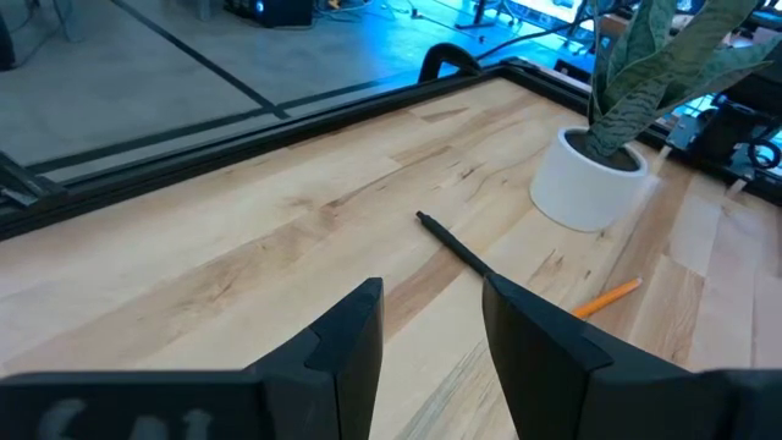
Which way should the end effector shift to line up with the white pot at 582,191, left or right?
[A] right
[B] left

A

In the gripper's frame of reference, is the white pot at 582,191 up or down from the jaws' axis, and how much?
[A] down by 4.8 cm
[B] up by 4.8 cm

A

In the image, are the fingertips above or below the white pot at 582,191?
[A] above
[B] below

B

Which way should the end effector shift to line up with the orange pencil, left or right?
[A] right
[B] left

A

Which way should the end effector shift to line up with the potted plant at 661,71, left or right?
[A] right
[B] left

A

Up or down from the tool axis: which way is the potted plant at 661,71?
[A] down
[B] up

B

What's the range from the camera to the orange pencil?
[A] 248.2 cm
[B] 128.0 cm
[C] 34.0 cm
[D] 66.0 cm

C

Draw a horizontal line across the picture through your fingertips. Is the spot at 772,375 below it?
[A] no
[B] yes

B

